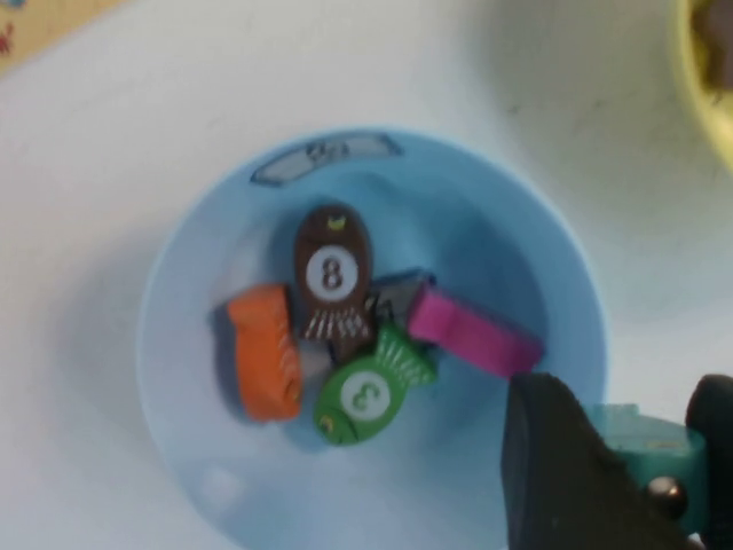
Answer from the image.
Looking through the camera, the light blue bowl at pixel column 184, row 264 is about 7.2 in away.
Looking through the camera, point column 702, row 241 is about 8.0 in away.
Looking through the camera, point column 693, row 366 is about 8.2 in away.
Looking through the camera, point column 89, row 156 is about 8.3 in away.
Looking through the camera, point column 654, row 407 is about 8.4 in away.
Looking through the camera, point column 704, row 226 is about 8.0 in away.
